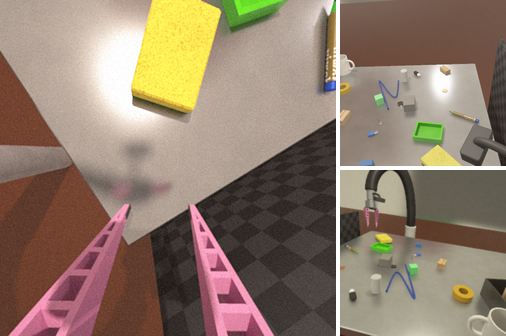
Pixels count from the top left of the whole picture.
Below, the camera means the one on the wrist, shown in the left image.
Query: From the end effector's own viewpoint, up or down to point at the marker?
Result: up
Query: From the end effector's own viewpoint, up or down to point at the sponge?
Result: up
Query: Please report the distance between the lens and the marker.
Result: 22.3 cm
